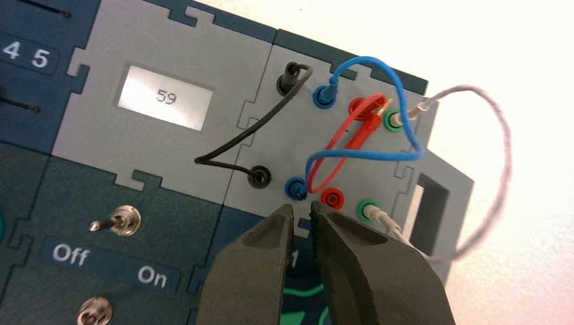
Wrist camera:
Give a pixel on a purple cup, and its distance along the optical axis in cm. The camera can't see the purple cup from here.
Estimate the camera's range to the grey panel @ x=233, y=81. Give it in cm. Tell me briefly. The grey panel @ x=233, y=81 has a depth from the camera of 17.1 centimetres.
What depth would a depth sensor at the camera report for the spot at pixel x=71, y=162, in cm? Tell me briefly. The depth of the spot at pixel x=71, y=162 is 16.1 centimetres.
